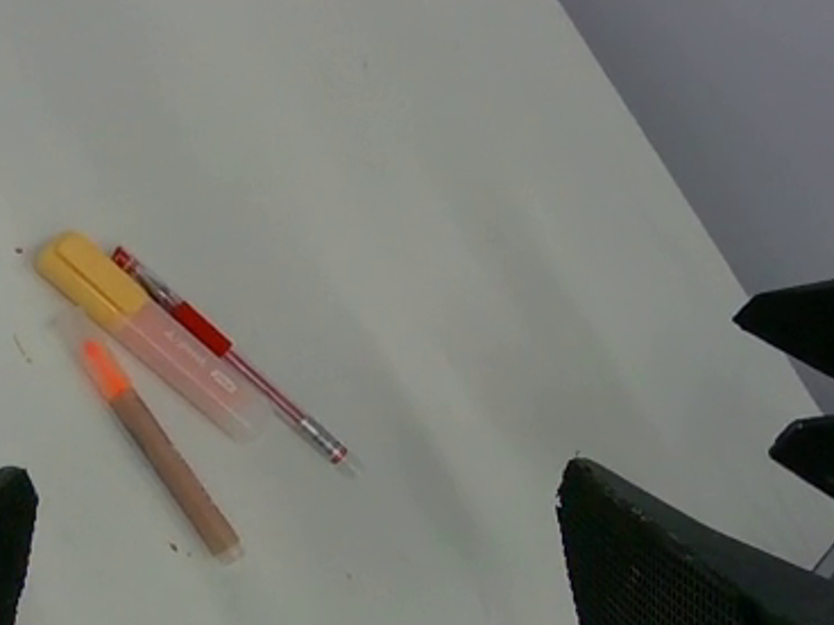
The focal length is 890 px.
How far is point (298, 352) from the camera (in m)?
0.426
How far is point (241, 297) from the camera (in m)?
0.421
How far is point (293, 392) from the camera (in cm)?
41.4
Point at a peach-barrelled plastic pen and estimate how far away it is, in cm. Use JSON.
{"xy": [103, 370], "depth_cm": 36.0}
